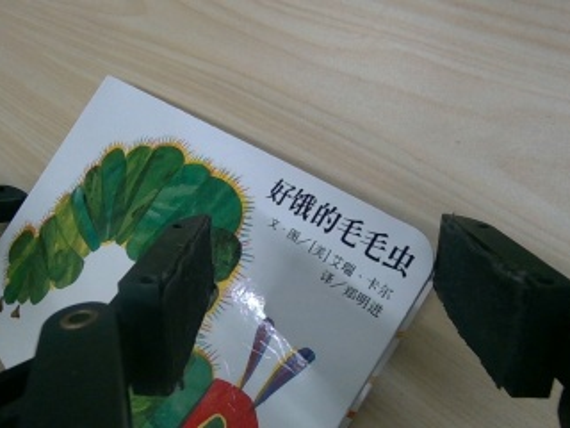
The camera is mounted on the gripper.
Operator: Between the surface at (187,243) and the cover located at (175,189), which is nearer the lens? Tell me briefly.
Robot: The surface at (187,243), I think.
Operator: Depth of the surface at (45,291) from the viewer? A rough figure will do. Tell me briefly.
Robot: About 19 centimetres.
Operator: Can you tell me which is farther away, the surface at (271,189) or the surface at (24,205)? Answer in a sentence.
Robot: It's the surface at (24,205).
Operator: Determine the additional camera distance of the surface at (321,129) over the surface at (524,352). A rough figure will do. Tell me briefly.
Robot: Something like 10 centimetres.
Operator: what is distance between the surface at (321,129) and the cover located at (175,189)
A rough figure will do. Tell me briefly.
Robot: Around 7 centimetres.
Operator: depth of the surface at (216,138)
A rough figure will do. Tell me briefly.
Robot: About 18 centimetres.
